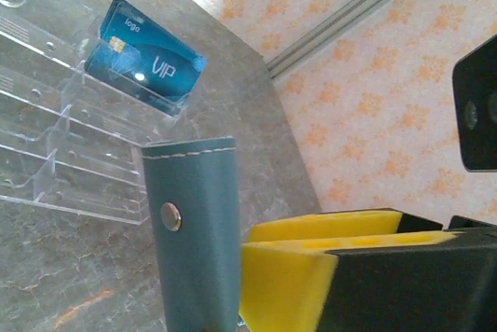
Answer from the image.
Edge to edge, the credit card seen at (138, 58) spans 5.7 cm.
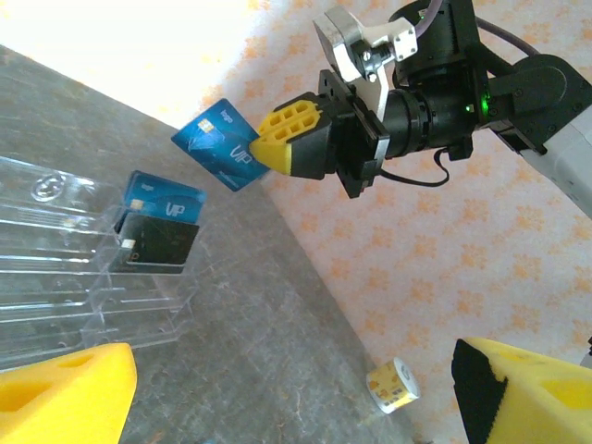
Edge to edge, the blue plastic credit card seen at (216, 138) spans 5.0 cm.
